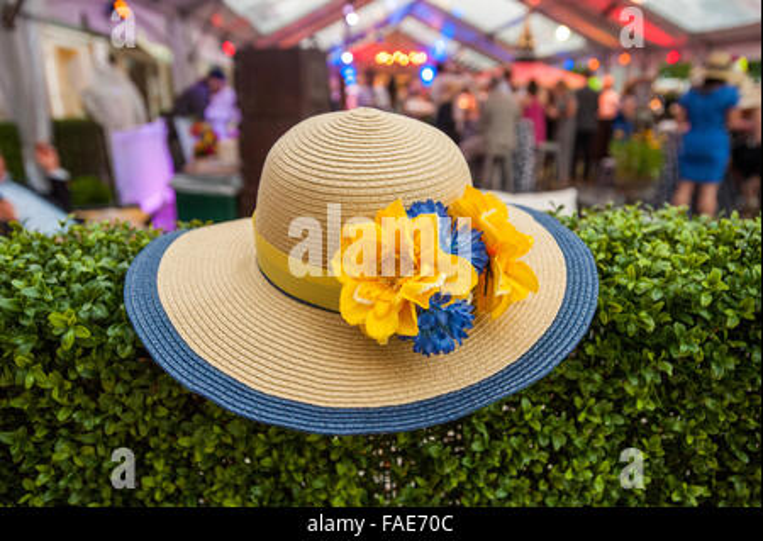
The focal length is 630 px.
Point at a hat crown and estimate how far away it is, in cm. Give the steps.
Pixel: (353, 170)
Endpoints: (258, 194), (458, 148)
Apparent span = sqrt((458 - 258)**2 + (194 - 148)**2) = 205 px
Real span ~ 17.8 cm
Depth = focal length * real span / apparent span = 630 * 17.8 / 205 = 54.7 cm
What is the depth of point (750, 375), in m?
0.666
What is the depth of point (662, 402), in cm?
67.9
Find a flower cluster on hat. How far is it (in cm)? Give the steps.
Pixel: (433, 270)
Endpoints: (341, 292), (531, 245)
Apparent span = sqrt((531 - 341)**2 + (292 - 245)**2) = 196 px
Real span ~ 15.2 cm
Depth = focal length * real span / apparent span = 630 * 15.2 / 196 = 48.9 cm
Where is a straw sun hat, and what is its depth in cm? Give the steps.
Pixel: (300, 319)
Endpoints: (128, 299), (595, 282)
Apparent span = sqrt((595 - 128)**2 + (299 - 282)**2) = 467 px
Real span ~ 40.5 cm
Depth = focal length * real span / apparent span = 630 * 40.5 / 467 = 54.6 cm
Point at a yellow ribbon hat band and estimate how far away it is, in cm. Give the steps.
Pixel: (294, 284)
Endpoints: (255, 243), (338, 304)
Apparent span = sqrt((338 - 255)**2 + (304 - 243)**2) = 103 px
Real span ~ 9.2 cm
Depth = focal length * real span / apparent span = 630 * 9.2 / 103 = 56.3 cm
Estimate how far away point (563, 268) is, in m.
0.607
